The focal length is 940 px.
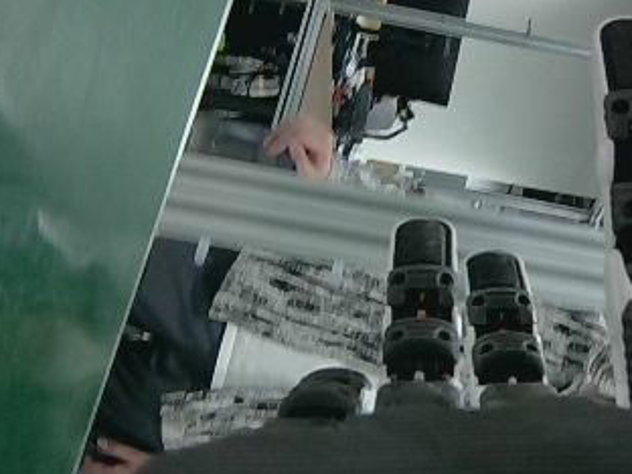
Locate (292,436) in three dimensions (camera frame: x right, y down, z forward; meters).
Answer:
(-0.002, 0.022, 0.107)

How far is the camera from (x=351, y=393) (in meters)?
0.20

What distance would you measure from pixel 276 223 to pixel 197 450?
0.58 metres

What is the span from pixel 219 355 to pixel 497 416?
132.3cm

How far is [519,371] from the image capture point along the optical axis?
0.769 feet

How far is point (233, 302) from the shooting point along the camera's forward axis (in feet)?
4.63

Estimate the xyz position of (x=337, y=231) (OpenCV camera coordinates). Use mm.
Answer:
(16, -4, 699)

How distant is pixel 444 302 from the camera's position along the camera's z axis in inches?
9.13

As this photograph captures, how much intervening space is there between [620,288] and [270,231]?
51.0cm

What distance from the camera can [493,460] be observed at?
0.10 m

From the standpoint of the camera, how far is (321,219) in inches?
27.28

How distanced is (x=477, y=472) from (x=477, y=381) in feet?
0.49

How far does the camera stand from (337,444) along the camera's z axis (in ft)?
0.34

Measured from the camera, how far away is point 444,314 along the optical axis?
23.0 centimetres

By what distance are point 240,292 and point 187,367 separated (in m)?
0.13

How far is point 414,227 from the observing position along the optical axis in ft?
0.84

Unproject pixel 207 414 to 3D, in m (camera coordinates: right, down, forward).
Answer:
(-0.149, 0.247, 1.374)
